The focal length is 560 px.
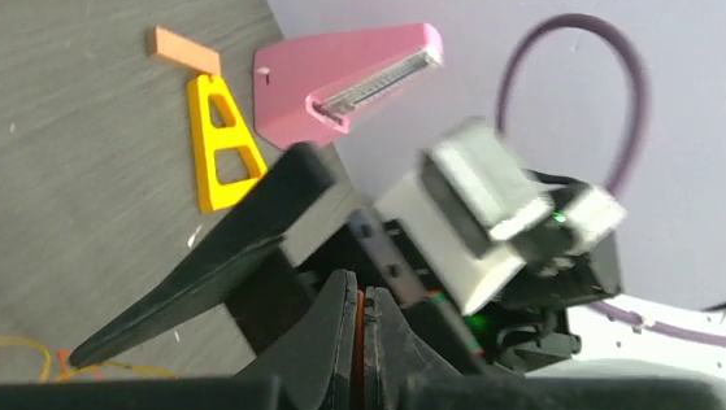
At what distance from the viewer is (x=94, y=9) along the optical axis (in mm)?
458

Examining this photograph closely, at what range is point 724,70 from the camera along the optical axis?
593 mm

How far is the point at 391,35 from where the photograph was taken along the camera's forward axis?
0.555 m

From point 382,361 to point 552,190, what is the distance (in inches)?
4.92

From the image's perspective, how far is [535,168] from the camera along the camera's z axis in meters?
0.711

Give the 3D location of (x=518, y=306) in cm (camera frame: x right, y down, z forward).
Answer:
(7.9, 5.1, 27.9)

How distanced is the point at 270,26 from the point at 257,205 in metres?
0.499

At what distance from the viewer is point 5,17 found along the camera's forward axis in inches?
15.44

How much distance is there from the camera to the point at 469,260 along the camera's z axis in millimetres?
213

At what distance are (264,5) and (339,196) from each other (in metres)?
0.245

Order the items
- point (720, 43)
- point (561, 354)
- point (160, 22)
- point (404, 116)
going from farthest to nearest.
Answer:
point (404, 116)
point (720, 43)
point (160, 22)
point (561, 354)

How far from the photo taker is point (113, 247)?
424mm

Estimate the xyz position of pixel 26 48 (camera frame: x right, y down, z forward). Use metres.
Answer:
(-0.238, -0.110, 0.400)

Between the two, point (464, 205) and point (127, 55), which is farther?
point (127, 55)

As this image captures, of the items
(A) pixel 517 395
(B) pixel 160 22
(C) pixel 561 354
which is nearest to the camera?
(A) pixel 517 395

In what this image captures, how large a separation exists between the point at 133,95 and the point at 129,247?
13.0cm

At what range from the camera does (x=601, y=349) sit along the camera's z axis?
35.6cm

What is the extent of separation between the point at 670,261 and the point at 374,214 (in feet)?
2.023

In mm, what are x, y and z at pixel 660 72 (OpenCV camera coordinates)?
(328, -146, 614)

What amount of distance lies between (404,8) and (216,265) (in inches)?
21.10

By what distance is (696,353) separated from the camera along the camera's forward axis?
39.2 centimetres

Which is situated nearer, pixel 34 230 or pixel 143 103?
pixel 34 230
